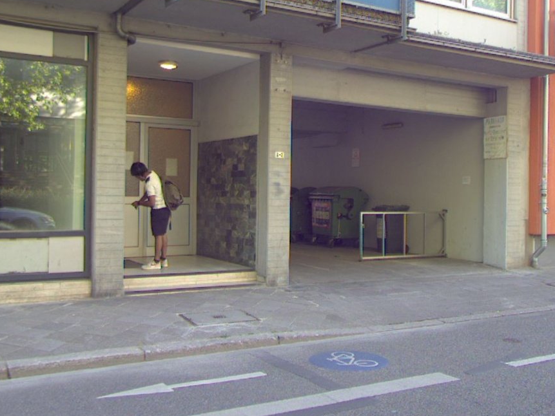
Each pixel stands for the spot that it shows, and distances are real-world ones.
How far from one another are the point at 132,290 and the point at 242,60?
12.6ft

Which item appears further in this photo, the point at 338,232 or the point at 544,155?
the point at 338,232

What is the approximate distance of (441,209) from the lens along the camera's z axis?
1367 cm

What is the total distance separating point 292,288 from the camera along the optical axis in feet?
29.7

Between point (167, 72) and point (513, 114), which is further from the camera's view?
point (513, 114)

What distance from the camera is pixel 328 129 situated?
1691 cm

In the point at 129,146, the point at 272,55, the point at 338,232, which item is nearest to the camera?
the point at 272,55

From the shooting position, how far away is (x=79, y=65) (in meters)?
8.46

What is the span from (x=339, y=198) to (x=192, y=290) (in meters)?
7.28

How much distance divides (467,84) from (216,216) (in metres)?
5.57

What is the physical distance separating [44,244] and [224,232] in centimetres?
333

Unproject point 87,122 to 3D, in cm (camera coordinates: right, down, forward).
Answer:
(-244, -106, 807)

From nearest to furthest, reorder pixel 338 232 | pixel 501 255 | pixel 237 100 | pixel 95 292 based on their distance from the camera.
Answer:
pixel 95 292, pixel 237 100, pixel 501 255, pixel 338 232

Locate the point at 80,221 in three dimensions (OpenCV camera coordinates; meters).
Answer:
(-2.55, 0.16, 8.15)

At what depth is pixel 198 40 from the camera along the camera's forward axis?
8.86 meters

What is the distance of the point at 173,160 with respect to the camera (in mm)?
11362

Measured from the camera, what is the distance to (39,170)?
1084 centimetres

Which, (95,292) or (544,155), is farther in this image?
(544,155)

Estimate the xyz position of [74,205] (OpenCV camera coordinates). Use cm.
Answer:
(-279, -3, 867)

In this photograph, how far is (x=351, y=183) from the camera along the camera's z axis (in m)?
15.4

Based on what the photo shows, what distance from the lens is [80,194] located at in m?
8.16

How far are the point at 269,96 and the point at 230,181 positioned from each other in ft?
5.14

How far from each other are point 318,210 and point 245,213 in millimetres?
6004
